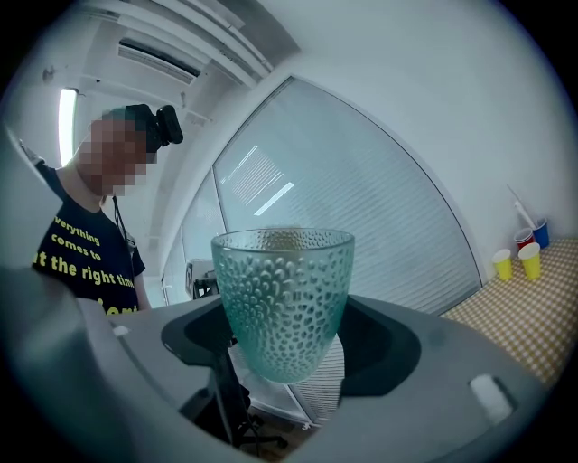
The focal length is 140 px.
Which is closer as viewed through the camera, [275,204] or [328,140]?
[328,140]

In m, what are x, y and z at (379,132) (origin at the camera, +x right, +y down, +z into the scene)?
(0.372, -0.395, 0.426)

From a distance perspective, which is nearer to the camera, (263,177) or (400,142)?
(400,142)

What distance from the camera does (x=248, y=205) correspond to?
2.685ft

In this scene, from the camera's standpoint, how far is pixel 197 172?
1.360 meters

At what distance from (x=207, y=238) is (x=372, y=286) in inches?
49.35

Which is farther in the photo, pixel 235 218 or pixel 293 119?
pixel 235 218

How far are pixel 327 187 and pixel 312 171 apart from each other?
0.378 ft

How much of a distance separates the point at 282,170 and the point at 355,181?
381 millimetres

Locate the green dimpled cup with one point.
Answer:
(282, 290)

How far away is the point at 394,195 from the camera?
414 millimetres

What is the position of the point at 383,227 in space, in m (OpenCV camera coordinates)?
(0.342, -0.005, 0.436)

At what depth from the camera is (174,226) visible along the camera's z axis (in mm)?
1783

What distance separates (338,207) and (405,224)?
0.260m

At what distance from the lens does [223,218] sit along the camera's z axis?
0.969 meters

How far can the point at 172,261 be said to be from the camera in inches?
75.57

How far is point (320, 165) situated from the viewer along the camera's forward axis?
57.7cm

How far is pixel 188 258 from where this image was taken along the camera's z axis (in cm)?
140.0
